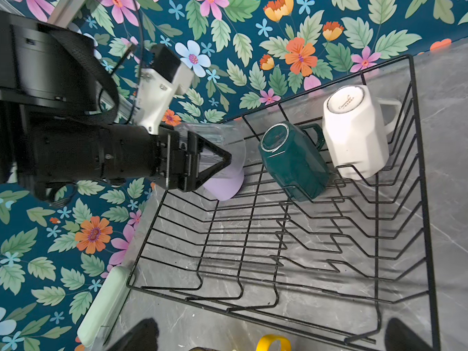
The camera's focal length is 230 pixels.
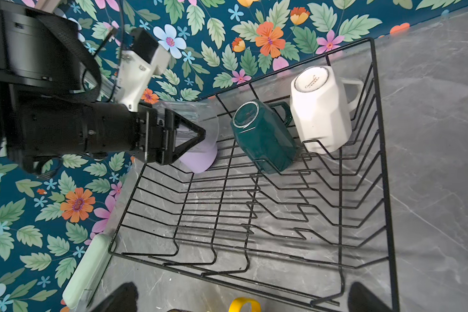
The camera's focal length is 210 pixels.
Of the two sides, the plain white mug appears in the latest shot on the right.
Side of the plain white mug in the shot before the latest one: right.
